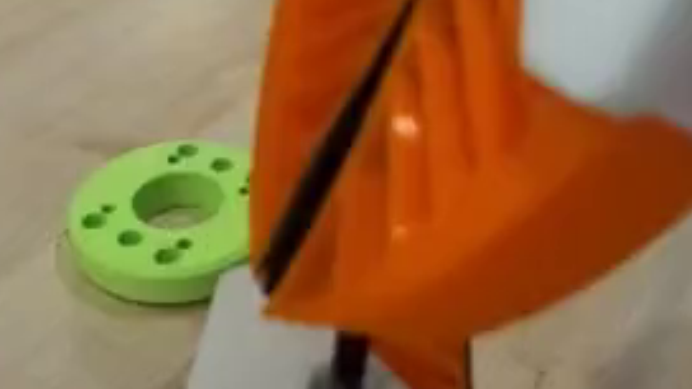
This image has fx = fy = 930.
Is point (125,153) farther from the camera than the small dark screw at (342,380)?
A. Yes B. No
A
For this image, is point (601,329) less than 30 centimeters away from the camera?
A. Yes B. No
B
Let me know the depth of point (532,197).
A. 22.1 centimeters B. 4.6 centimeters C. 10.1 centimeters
C
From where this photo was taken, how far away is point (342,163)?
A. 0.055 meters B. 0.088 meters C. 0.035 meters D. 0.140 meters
D
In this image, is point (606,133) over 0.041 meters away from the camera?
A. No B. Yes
B
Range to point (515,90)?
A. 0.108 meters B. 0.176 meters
A
